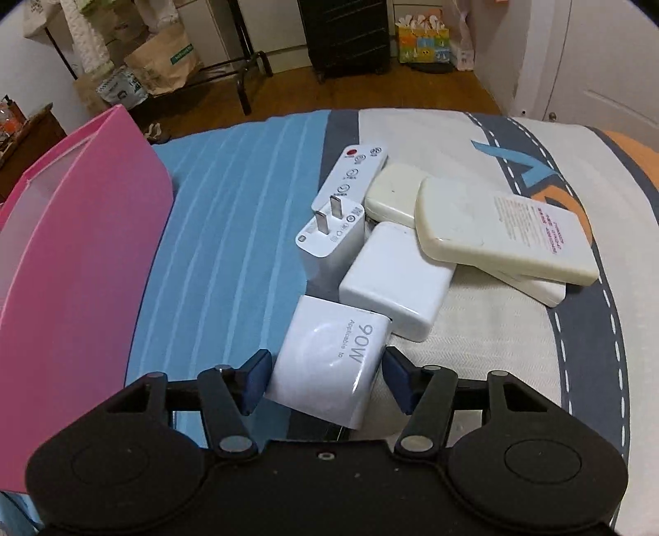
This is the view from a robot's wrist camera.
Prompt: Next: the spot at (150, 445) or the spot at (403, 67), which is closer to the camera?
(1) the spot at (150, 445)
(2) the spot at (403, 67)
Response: 1

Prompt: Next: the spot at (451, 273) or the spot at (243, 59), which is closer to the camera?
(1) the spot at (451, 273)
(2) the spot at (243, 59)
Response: 1

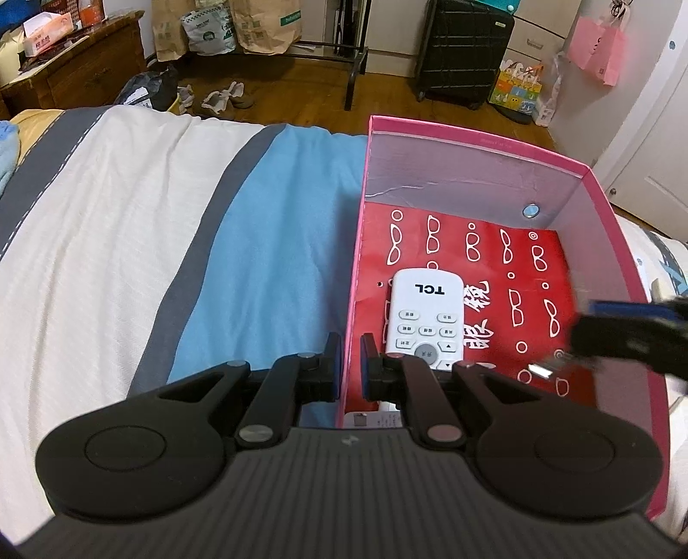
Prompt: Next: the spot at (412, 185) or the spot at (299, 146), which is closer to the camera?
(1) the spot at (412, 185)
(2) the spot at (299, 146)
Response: 1

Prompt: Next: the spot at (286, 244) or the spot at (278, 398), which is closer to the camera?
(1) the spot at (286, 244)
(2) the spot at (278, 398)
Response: 2

